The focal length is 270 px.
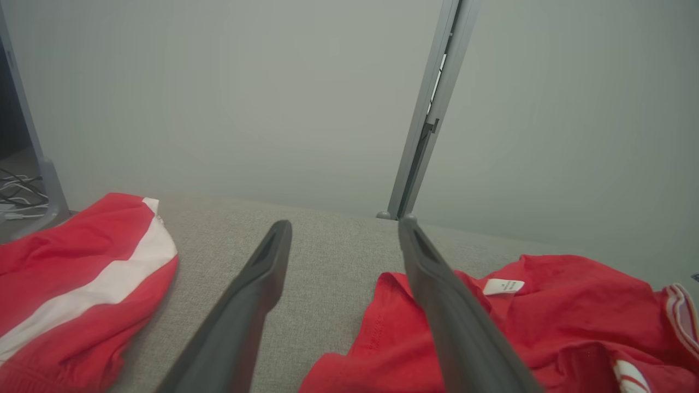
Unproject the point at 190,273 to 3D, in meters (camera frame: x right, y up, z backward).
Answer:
(-0.153, -0.063, -0.255)

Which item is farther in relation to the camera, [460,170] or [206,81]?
[460,170]

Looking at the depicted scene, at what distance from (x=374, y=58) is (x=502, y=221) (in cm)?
54.6

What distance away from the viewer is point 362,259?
319mm

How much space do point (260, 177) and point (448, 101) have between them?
49.0 centimetres

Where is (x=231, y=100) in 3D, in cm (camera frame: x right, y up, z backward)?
(-27.0, 24.6, -60.4)

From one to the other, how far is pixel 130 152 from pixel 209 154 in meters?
0.210

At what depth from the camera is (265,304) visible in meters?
0.079

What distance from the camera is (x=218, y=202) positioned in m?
0.398

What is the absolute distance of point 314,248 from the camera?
32.5 centimetres

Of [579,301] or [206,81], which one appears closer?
[579,301]

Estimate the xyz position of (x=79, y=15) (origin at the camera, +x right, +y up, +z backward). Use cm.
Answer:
(-57.7, 41.4, -52.5)

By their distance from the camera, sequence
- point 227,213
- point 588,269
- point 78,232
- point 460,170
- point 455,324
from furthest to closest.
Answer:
point 460,170
point 227,213
point 588,269
point 78,232
point 455,324

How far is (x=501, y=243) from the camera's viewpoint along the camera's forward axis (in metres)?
0.436

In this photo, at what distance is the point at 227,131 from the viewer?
2.092 ft

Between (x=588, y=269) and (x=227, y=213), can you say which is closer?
(x=588, y=269)

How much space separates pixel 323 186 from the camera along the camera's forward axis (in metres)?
0.698

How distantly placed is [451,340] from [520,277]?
0.275m

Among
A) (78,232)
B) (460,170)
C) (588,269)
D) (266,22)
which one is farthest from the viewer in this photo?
(460,170)

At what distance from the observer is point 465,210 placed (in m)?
0.730

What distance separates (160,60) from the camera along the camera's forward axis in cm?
56.7

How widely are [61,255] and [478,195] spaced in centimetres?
77.0

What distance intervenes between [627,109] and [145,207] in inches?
37.34
